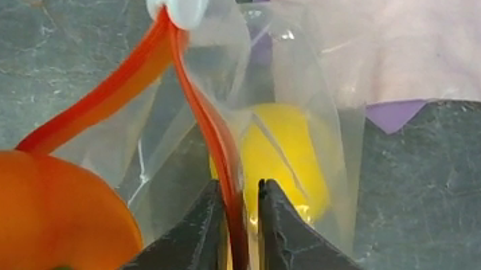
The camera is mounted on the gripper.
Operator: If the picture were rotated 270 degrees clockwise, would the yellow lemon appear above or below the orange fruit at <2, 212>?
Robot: above
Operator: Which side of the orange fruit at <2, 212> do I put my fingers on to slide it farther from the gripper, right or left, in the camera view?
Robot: right
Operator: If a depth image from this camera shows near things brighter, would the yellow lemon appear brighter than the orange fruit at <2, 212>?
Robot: no
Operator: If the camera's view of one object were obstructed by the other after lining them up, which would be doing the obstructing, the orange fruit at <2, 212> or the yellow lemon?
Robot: the orange fruit
